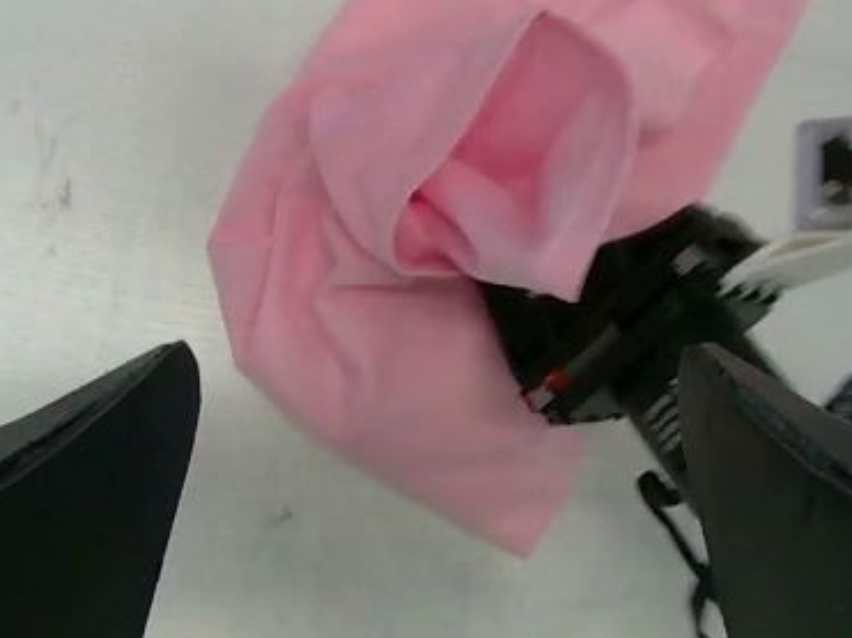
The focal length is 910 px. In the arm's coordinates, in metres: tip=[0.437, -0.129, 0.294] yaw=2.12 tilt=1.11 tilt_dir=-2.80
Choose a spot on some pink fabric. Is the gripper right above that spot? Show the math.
Pink fabric: at (533, 81)
Where the gripper would land: (223, 395)
Offset right in the image ≈ 0.089 m
Offset up in the image ≈ 0.114 m
Image right, in the arm's axes = (cos(yaw), sin(yaw)) = (cos(2.12), sin(2.12)) = (-0.522, 0.853)
Image up, in the arm's axes = (-sin(yaw), cos(yaw)) = (-0.853, -0.522)
Move = offset right × image right + offset up × image up = 0.089 × (-0.522, 0.853) + 0.114 × (-0.853, -0.522) = (-0.144, 0.016) m
New position = tip + move = (0.437, -0.129) + (-0.144, 0.016) = (0.293, -0.113) m
Length of the move = √((-0.144)² + 0.016²) = 0.145 m
Lined up (within 0.02 m)? 0.145 ≥ 0.02, so no
